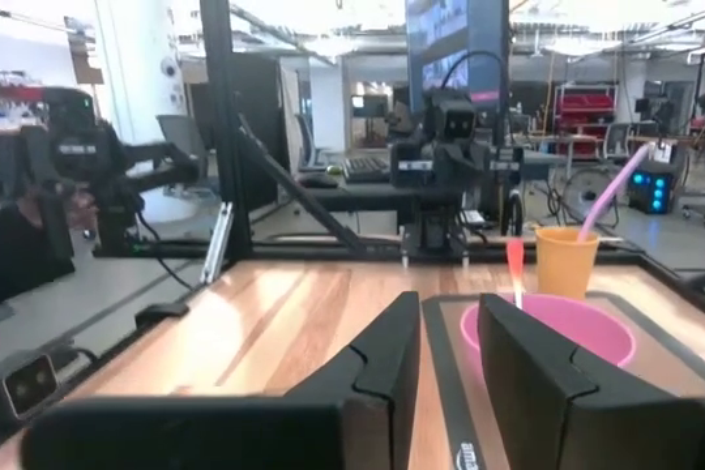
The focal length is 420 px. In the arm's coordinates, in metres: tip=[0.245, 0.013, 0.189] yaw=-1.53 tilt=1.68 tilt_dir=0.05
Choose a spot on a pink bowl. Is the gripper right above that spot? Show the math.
Pink bowl: at (579, 320)
Going straight down, the gripper lands: below the image
Offset right in the image ≈ 0.160 m
Offset up in the image ≈ 0.293 m
Image right, in the arm's axes = (cos(yaw), sin(yaw)) = (cos(-1.53), sin(-1.53)) = (0.041, -0.999)
Image up, in the arm's axes = (-sin(yaw), cos(yaw)) = (0.999, 0.041)
Move = offset right × image right + offset up × image up = 0.160 × (0.041, -0.999) + 0.293 × (0.999, 0.041) = (0.299, -0.148) m
Target = tip + move = (0.245, 0.013) + (0.299, -0.148) = (0.544, -0.135) m
Distance to move = √(0.299² + (-0.148)²) = 0.334 m
Lined up (within 0.02 m)? 0.334 ≥ 0.02, so no
